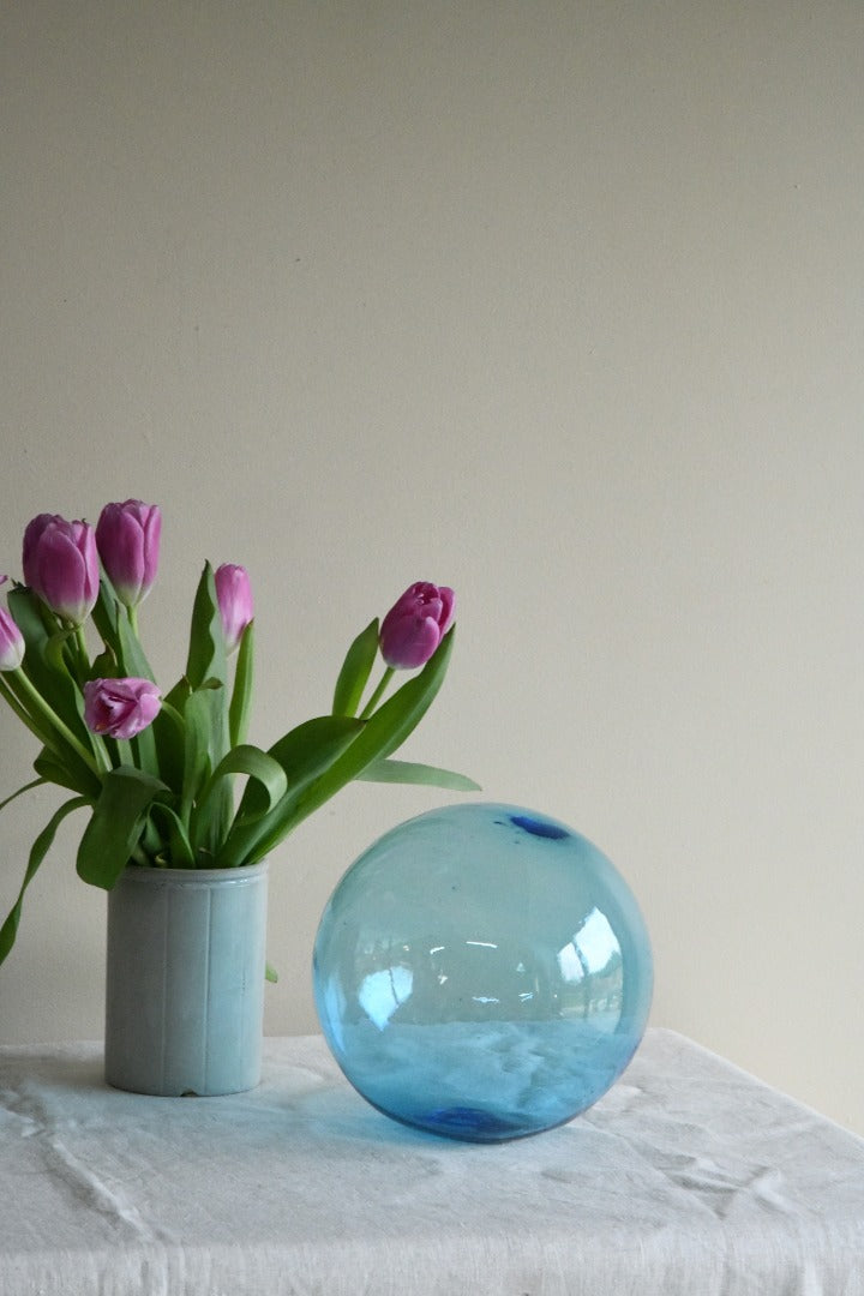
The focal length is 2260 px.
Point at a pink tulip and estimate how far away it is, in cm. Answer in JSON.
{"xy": [63, 565], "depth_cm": 164.2}
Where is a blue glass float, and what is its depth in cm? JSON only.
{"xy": [483, 972], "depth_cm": 156.4}
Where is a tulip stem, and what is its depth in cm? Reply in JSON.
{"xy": [53, 719], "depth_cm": 168.0}
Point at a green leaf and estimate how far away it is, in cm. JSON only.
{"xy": [379, 732], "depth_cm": 174.4}
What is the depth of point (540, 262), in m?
2.022
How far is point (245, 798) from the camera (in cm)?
173.0
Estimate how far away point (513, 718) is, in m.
2.026
